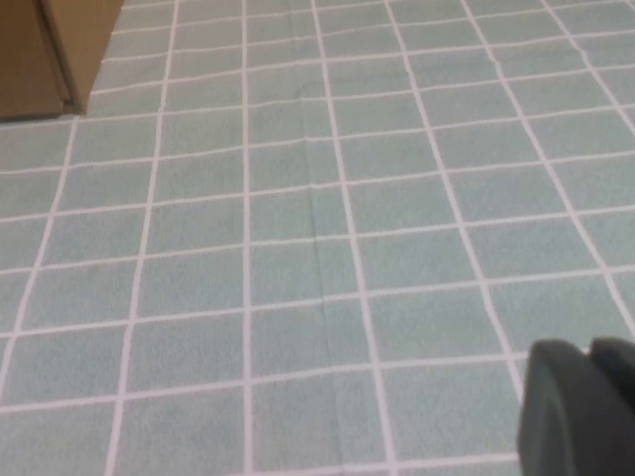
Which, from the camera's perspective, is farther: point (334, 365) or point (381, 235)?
point (381, 235)

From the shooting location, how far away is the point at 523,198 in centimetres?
36.7

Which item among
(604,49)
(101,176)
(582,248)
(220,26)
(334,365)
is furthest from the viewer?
(220,26)

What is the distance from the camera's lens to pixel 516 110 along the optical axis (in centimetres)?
42.7

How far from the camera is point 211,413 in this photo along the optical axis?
0.282 meters

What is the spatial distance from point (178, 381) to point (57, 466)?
52 millimetres

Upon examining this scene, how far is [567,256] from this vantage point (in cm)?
33.5

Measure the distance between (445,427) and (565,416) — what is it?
0.197m

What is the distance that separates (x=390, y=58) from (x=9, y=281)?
0.859ft

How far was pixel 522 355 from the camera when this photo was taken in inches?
11.60

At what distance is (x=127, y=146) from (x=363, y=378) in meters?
0.209

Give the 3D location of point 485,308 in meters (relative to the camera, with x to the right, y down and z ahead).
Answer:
(0.067, 0.028, 0.314)

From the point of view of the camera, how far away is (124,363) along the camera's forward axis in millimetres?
304

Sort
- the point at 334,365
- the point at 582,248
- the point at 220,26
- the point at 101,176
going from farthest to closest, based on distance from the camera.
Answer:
the point at 220,26 → the point at 101,176 → the point at 582,248 → the point at 334,365

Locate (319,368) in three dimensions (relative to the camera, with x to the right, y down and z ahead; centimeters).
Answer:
(0.1, 5.0, 29.5)

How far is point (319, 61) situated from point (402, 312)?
224mm

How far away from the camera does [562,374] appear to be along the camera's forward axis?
95mm

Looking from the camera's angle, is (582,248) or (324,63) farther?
(324,63)

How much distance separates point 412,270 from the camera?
1.097 ft

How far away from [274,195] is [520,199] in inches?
4.57

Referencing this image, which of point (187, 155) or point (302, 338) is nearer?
point (302, 338)

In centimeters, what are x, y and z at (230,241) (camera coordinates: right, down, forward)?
(-4.0, 0.2, 35.7)

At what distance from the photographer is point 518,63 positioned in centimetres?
46.6
